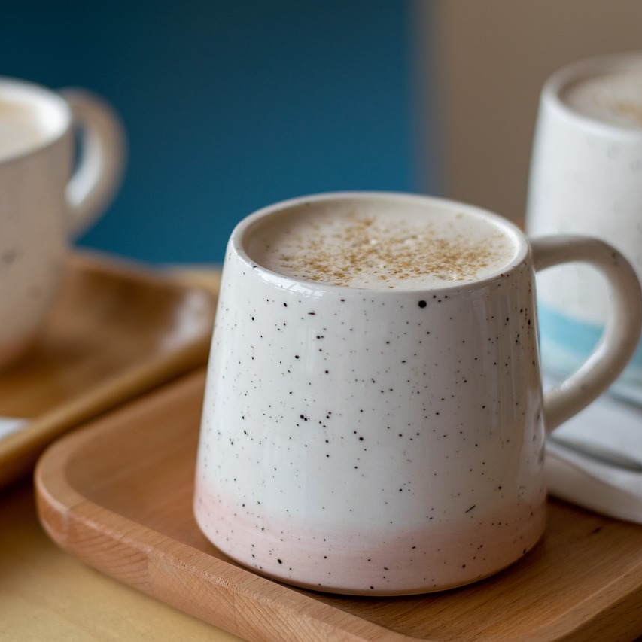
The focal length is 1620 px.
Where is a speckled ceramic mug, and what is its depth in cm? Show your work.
Position in the image: (387, 397)
Endpoints: (221, 548), (591, 239)
Apparent size = sqrt((591 - 221)^2 + (548 - 239)^2) = 482 px
Physical size: about 12.5 cm
Depth = focal length * physical size / apparent size = 1620 * 12.5 / 482 = 42.0 cm
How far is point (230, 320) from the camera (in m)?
0.429
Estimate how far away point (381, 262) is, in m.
0.426
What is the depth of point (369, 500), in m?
0.418
